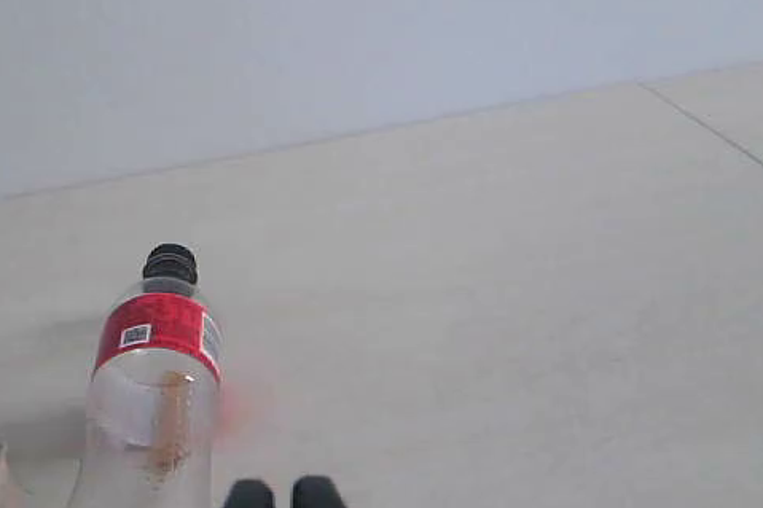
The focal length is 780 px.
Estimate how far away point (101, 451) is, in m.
0.380
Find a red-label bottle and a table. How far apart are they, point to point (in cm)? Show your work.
Red-label bottle: at (144, 437), depth ~ 36.5 cm
Table: at (728, 134), depth ~ 56.9 cm
Offset in the image plane ~ 42.7 cm
Depth offset = 56.9 - 36.5 = 20.4 cm
Straight-line distance = sqrt(offset in the image plane**2 + depth offset**2) = sqrt(42.7**2 + 20.4**2) = 47.3 cm
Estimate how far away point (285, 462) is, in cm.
36.8
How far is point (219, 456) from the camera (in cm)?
37.7
